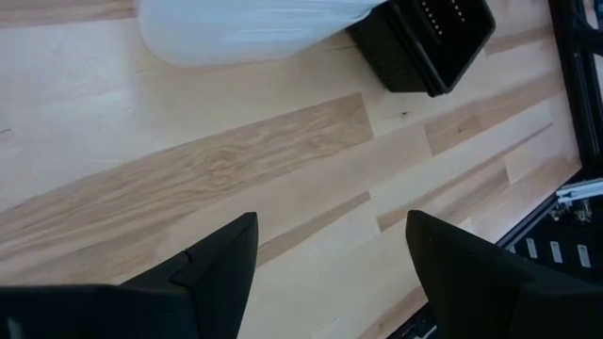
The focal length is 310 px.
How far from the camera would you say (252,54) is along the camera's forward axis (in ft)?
0.744

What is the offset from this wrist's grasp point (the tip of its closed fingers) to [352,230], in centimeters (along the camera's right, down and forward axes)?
(3.5, 3.5, 17.3)

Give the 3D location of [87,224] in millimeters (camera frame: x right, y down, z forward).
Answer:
(-133, 32, 185)

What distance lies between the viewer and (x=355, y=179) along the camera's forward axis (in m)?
0.286

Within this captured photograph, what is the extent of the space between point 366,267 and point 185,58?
23.5cm

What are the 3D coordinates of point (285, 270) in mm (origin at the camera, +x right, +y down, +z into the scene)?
(-16, 80, 248)

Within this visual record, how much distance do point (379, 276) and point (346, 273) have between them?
0.133 feet

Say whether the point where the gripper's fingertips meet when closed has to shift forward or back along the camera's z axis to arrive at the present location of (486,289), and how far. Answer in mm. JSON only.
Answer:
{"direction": "back", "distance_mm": 44}

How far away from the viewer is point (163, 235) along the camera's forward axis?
8.07 inches

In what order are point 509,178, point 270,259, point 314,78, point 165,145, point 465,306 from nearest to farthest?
1. point 465,306
2. point 165,145
3. point 270,259
4. point 314,78
5. point 509,178

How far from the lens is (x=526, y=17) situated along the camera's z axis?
0.456m

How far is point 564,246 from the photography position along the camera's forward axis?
58.4 centimetres

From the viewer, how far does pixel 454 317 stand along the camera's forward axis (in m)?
0.079

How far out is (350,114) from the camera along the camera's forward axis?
0.286m

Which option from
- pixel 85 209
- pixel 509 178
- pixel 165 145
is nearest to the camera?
pixel 85 209

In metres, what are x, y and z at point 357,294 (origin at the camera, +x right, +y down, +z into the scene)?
(0.050, 0.113, 0.283)

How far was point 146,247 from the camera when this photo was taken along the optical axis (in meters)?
0.200

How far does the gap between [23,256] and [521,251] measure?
79.8 cm

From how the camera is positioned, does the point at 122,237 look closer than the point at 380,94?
Yes

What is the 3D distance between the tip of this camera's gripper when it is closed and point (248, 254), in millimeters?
33

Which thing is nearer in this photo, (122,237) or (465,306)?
(465,306)

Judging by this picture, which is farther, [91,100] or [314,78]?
[314,78]

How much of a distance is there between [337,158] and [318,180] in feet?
0.093

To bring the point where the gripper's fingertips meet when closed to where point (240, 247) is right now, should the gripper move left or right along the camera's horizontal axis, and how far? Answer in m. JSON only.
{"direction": "left", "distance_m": 0.028}

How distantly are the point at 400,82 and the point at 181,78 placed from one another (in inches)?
7.69

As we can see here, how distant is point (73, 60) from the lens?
184 mm

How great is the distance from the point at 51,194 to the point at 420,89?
29.0 cm
